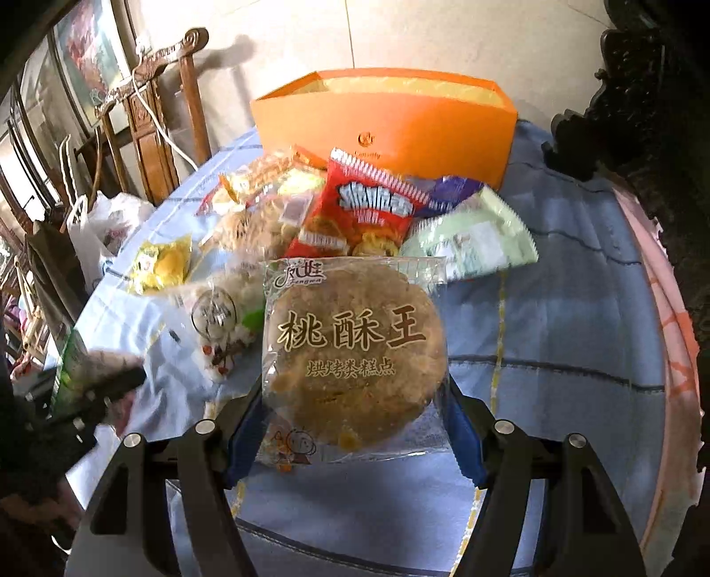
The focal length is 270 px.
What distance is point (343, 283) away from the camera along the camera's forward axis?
4.61 inches

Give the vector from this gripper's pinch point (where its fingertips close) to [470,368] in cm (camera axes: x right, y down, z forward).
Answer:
(8.4, 1.3, 5.9)

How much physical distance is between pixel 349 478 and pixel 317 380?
10.8cm

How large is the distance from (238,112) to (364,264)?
729 mm

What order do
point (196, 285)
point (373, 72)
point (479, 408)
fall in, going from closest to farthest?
point (479, 408)
point (196, 285)
point (373, 72)

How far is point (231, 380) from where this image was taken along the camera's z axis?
20.3cm

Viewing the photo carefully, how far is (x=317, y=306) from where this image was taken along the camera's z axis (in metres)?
0.111

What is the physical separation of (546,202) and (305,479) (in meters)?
0.406

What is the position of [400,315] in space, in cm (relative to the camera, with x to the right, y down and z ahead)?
(1.8, 0.6, 11.0)

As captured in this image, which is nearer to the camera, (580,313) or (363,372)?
(363,372)

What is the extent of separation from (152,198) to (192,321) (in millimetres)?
802

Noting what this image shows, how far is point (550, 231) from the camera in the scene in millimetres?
254

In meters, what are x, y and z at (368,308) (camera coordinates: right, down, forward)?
(0.005, 0.003, 0.110)

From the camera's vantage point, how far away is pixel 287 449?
0.092 m

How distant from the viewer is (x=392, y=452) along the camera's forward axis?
10.0 cm

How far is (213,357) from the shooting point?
0.191 meters

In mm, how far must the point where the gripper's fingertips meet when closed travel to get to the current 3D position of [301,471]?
95

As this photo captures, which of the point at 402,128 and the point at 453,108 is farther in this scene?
the point at 402,128

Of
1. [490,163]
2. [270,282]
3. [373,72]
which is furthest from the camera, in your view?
[373,72]

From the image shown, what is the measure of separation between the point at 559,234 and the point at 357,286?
0.284 metres

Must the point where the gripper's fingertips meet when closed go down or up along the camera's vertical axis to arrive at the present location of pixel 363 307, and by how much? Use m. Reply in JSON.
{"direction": "up", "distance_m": 0.034}

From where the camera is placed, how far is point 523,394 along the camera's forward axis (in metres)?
0.168

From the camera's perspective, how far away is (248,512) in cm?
14.1

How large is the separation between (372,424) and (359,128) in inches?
12.39

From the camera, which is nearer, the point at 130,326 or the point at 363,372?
the point at 363,372

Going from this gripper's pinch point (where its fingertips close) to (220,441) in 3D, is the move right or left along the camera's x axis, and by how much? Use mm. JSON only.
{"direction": "left", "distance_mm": 43}

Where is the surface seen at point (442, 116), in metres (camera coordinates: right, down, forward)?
(0.094, -0.201, 0.239)
